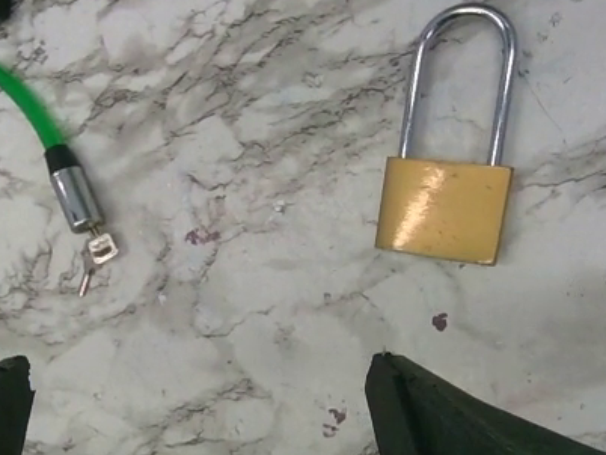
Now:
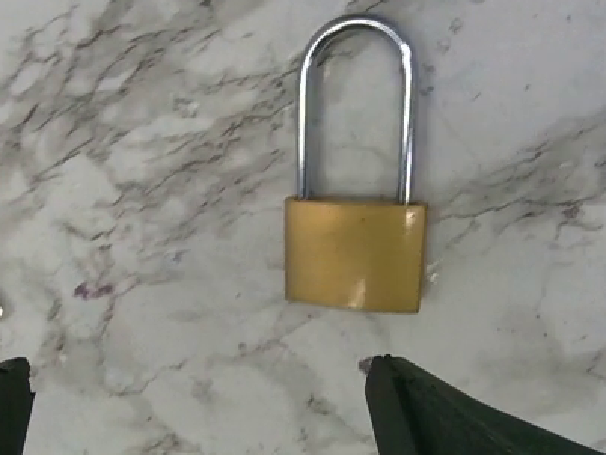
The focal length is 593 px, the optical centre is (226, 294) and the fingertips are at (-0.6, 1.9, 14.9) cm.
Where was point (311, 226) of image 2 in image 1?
[406, 181]
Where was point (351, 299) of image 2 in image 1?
[435, 249]
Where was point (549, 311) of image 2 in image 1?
out of view
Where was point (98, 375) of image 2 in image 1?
[191, 317]
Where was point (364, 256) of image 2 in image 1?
[450, 210]
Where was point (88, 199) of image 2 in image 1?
[213, 154]
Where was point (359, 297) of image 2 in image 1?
[441, 248]
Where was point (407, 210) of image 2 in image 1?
[495, 170]
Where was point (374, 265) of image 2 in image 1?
[459, 219]
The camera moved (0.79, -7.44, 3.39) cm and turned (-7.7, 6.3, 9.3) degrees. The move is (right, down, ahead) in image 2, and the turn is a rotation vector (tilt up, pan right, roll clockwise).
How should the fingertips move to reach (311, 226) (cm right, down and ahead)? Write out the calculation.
Match in image 1: (406, 181)
Lens distortion: small
Corrected for the turn = (406, 181) rotated by (7.7, -6.3, -9.3) degrees = (315, 77)
Shift in y = 77 - 226 = -149 px
Pixels from centre = 77 - 294 = -217 px
Depth = (focal length × move down - pixels from centre × move ahead) / shift = (593 × (-7.44) - (-217) × 3.39) / (-149) = (-4411.92 - (-735.63)) / (-149) = -3676.29 / (-149) = 24.7 cm
Right of the camera = (x - centre x) × depth / focal length = (311 - 226) × 24.7 / 593 = 3.5 cm
Down from the camera = (y - centre y) × depth / focal length = (226 - 294) × 24.7 / 593 = -2.8 cm
Offset = (right, down, depth) - fingertips = (3.5, -2.8, 24.7) - (-0.6, 1.9, 14.9) = (4.1, -4.7, 9.8) cm
Is that point where the fingertips would close? no
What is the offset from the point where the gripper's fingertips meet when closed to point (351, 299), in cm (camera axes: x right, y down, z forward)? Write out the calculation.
Match in image 1: (435, 249)
Lens distortion: small
Corrected for the turn = (435, 249) rotated by (7.7, -6.3, -9.3) degrees = (352, 143)
Shift in y = 143 - 299 = -156 px
Pixels from centre = 143 - 294 = -151 px
Depth = (focal length × move down - pixels from centre × move ahead) / shift = (593 × (-7.44) - (-151) × 3.39) / (-156) = (-4411.92 - (-511.89)) / (-156) = -3900.03 / (-156) = 25.0 cm
Right of the camera = (x - centre x) × depth / focal length = (351 - 226) × 25.0 / 593 = 5.3 cm
Down from the camera = (y - centre y) × depth / focal length = (299 - 294) × 25.0 / 593 = 0.2 cm
Offset = (right, down, depth) - fingertips = (5.3, 0.2, 25.0) - (-0.6, 1.9, 14.9) = (5.9, -1.7, 10.1) cm
Is that point where the fingertips would close? no
